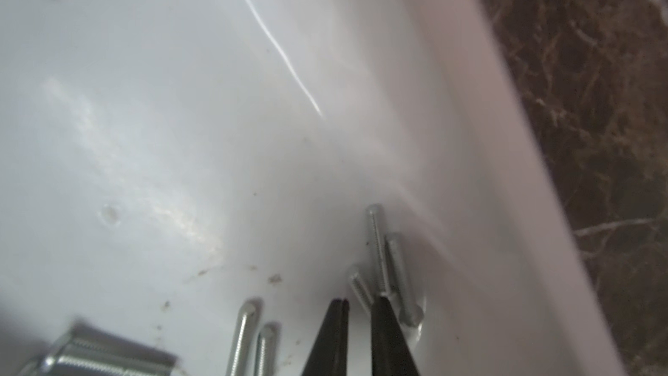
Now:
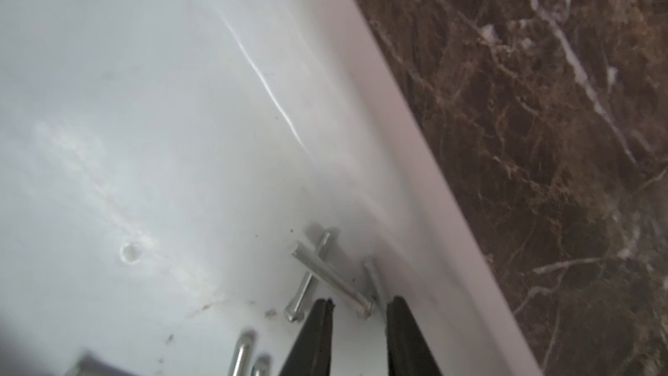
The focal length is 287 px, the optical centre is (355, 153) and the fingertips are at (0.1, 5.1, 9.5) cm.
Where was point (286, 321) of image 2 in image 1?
[292, 287]
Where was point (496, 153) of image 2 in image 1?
[540, 95]
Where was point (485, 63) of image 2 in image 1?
out of view
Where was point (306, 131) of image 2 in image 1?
[306, 67]
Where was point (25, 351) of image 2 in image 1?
[11, 318]
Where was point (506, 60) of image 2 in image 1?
out of view
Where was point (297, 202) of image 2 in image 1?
[298, 154]
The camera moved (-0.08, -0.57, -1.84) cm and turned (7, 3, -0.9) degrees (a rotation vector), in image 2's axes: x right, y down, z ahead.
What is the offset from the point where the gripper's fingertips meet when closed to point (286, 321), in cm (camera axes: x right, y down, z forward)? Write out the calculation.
In image 1: (292, 287)
Lens distortion: small
Without the rotation = (292, 287) rotated by (-7, -3, 0.9) degrees = (268, 334)
Disparity in x = 268 − 286 = -18 px
Pixels from centre = 268 − 355 = -87 px
Depth = (focal length × move right − pixels from centre × move ahead) ÷ disparity = (287 × (-0.08) − (-87) × (-1.84)) ÷ (-18) = (-22.96 − 160.08) ÷ (-18) = -183.04 ÷ (-18) = 10.2 cm
Right of the camera ≈ -2.5 cm
Down from the camera ≈ 5.6 cm
From the fingertips = (right, down, depth) − fingertips = (-2.5, 5.6, 10.2) − (0.1, 5.1, 9.5) = (-2.6, 0.5, 0.7) cm
Between the fingers? maybe
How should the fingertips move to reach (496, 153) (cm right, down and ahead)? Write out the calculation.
In image 1: (540, 95)
Lens distortion: small
Without the rotation = (540, 95) rotated by (-7, -3, 0.9) degrees = (517, 135)
Disparity in x = 517 − 496 = 21 px
Pixels from centre = 517 − 355 = 162 px
Depth = (focal length × move right − pixels from centre × move ahead) ÷ disparity = (287 × (-0.08) − 162 × (-1.84)) ÷ 21 = (-22.96 − (-298.08)) ÷ 21 = 275.12 ÷ 21 = 13.1 cm
Right of the camera = (x − centre x) × depth ÷ focal length = (496 − 355) × 13.1 ÷ 287 = 6.4 cm
Down from the camera = (y − centre y) × depth ÷ focal length = (153 − 153) × 13.1 ÷ 287 = 0.0 cm
From the fingertips = (right, down, depth) − fingertips = (6.4, 0.0, 13.1) − (0.1, 5.1, 9.5) = (6.3, -5.1, 3.6) cm
Between the fingers? no
